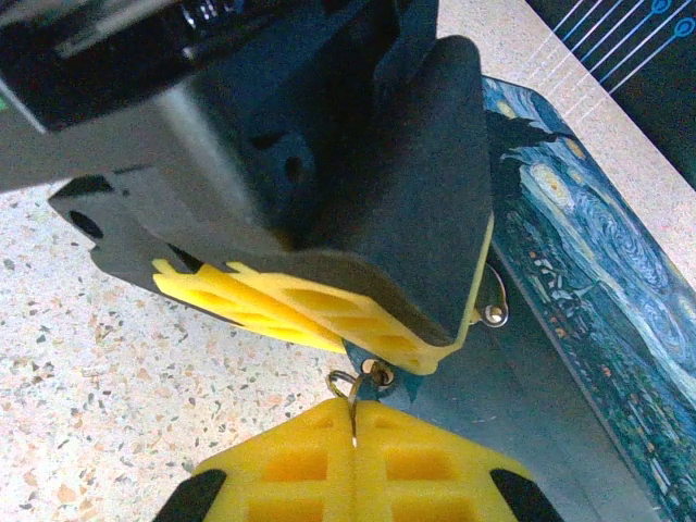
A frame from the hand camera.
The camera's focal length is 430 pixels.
estimated depth of the thin key located at (353,406) = 9cm
deeper of the point at (533,134) and the point at (123,454) = The point at (533,134)
depth to the point at (447,303) = 6cm
lens-to-point at (289,348) distance = 17cm
lens-to-point at (412,88) distance = 7cm
the point at (645,220) distance from lens = 38cm
depth reading for the point at (148,265) = 7cm
